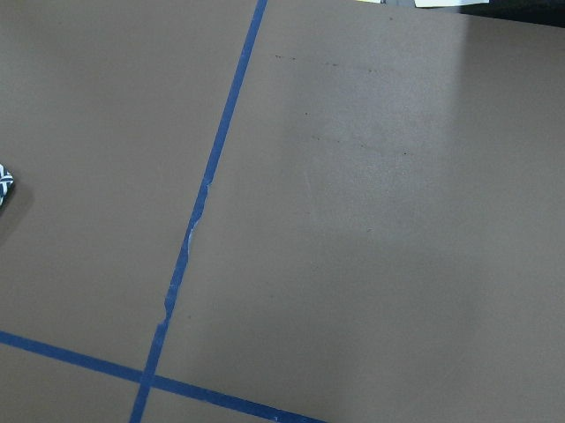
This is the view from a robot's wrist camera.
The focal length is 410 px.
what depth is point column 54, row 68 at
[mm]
About 436 millimetres.
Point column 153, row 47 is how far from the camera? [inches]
About 17.0 inches.
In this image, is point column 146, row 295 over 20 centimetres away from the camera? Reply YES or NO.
YES.
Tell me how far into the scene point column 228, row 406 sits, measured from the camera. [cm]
About 33.5 centimetres.
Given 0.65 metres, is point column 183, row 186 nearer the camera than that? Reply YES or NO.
YES.
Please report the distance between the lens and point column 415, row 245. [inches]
About 14.0 inches.
